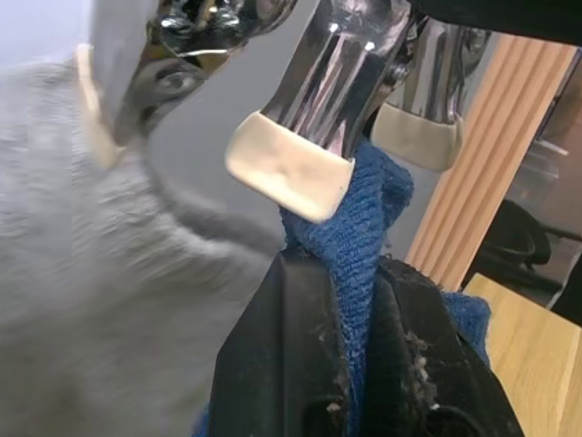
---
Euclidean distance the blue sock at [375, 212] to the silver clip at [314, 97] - 20 mm
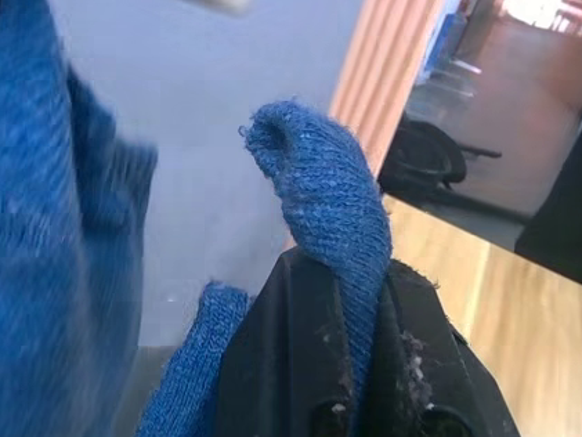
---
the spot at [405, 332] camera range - 70 mm
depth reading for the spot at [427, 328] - 72 mm
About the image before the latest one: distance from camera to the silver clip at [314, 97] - 82 mm
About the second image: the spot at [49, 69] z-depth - 80 mm
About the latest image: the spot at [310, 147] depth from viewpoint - 82 mm
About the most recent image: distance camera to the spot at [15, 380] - 80 mm
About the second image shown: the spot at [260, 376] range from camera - 64 mm
